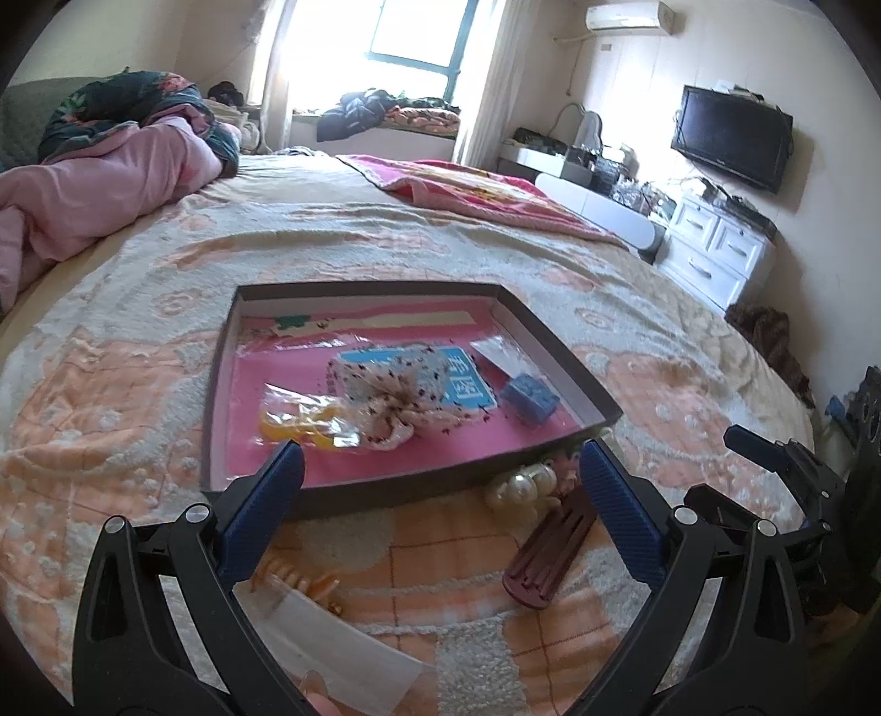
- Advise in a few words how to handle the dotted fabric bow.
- pinch it gently at the knot
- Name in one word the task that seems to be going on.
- tidying
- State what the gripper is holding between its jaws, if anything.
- nothing, the jaws are open
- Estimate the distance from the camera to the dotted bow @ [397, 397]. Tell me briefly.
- 240 millimetres from the camera.
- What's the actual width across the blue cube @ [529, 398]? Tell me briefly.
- Around 45 millimetres across.
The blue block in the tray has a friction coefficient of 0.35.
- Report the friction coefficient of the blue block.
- 0.35
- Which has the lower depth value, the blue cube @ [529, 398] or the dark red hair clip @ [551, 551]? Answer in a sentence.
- The dark red hair clip is in front.
